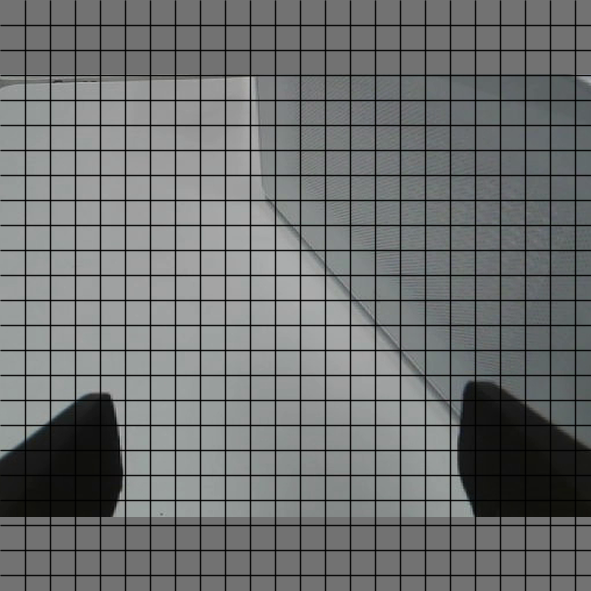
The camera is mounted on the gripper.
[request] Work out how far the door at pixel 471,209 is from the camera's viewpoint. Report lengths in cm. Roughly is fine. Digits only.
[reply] 28
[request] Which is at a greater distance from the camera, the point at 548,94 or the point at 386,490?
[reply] point at 386,490
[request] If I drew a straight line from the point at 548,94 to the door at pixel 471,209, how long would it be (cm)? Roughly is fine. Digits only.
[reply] 7
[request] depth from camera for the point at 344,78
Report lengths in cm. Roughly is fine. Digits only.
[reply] 33
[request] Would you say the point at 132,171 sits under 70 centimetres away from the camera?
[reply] Yep.
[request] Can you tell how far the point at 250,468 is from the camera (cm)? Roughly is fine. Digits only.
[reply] 37
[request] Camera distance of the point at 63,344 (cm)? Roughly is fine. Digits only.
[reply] 44
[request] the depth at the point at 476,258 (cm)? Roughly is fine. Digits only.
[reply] 29
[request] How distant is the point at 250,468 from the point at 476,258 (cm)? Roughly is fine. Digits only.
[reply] 20
